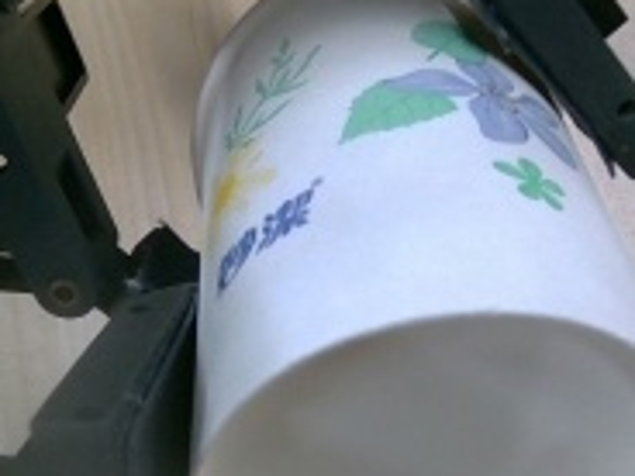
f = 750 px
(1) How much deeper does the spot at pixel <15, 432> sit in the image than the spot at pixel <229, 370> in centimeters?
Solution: About 11.9 cm further away.
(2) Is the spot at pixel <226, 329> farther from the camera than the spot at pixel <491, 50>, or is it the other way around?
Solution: My answer is the spot at pixel <491, 50>.
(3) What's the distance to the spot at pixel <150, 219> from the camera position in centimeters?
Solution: The spot at pixel <150, 219> sits about 19.5 cm away.
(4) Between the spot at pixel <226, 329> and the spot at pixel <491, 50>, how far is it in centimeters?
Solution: ~5.8 cm
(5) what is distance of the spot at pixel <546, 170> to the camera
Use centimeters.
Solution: Close to 7.5 cm.
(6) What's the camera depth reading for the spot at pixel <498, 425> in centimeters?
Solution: Close to 6.2 cm.
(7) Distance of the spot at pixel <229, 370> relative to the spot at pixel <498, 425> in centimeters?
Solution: About 2.3 cm, straight-line.
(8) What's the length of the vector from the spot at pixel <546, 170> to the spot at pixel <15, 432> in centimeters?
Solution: Estimated: 15.3 cm.
